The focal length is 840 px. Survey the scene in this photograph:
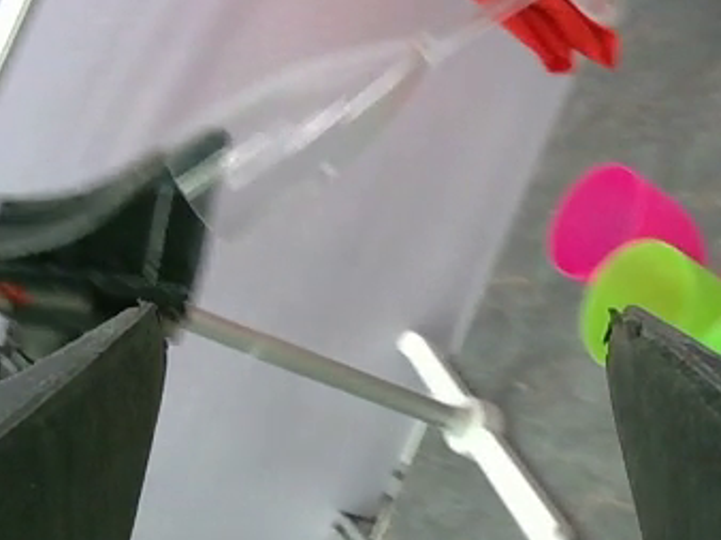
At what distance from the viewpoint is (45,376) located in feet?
0.361

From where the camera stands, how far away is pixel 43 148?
0.804 metres

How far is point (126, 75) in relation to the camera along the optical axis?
2.700 feet

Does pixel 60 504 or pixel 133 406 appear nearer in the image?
pixel 60 504

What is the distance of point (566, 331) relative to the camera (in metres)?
0.784

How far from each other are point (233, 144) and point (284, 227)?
0.518m

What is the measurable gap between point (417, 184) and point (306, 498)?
385mm

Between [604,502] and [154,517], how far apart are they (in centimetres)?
48.5

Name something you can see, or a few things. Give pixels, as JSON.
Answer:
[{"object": "glass", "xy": [350, 99]}]

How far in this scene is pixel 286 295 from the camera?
92.6 centimetres

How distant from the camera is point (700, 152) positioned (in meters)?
0.722

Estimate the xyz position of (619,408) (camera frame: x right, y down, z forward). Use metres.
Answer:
(0.044, 0.023, 0.140)

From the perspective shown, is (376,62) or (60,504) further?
(376,62)

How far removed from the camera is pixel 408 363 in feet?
3.269

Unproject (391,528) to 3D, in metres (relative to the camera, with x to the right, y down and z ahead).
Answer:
(0.034, 0.276, 0.903)

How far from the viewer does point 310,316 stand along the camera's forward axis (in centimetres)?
94.1

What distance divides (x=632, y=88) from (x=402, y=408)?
1.312 ft

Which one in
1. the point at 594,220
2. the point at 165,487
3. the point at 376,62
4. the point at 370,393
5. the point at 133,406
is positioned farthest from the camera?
the point at 165,487
